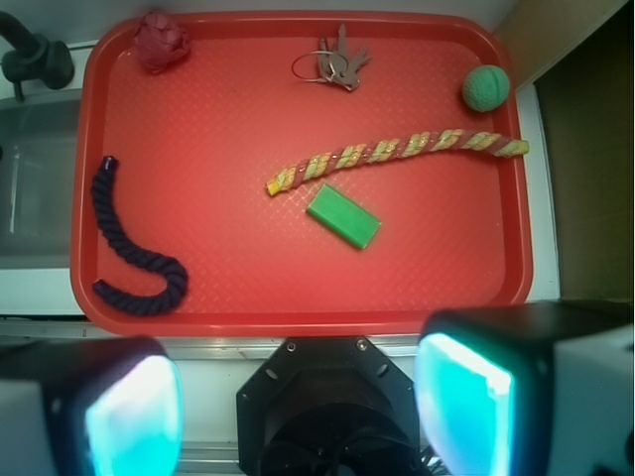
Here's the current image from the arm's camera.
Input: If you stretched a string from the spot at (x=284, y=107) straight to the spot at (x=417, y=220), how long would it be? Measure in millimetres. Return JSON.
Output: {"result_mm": 160}
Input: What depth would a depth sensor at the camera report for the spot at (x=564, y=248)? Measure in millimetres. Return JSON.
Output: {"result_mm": 288}
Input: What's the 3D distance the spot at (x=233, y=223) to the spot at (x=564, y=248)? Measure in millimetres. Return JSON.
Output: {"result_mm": 305}
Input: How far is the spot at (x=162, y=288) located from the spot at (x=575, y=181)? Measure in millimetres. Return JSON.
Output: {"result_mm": 378}
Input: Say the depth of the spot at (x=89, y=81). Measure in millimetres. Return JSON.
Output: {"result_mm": 292}
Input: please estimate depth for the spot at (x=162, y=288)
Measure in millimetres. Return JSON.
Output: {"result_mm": 284}
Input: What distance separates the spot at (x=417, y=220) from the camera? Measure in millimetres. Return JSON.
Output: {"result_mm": 292}
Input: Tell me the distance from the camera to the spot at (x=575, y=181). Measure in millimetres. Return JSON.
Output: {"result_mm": 271}
